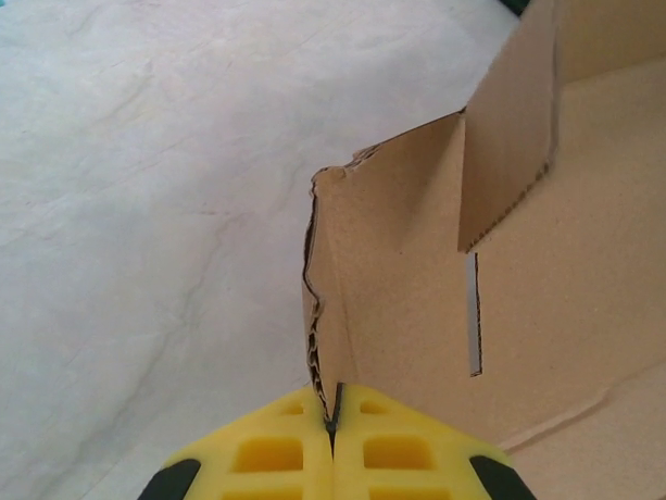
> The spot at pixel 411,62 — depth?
Around 32.3 centimetres.
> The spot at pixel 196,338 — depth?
Around 22.0 centimetres.
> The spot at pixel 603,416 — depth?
Around 21.6 centimetres.
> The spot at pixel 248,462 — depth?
Around 6.7 centimetres.
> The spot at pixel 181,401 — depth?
Around 20.6 centimetres.
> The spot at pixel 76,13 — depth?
Around 32.8 centimetres.
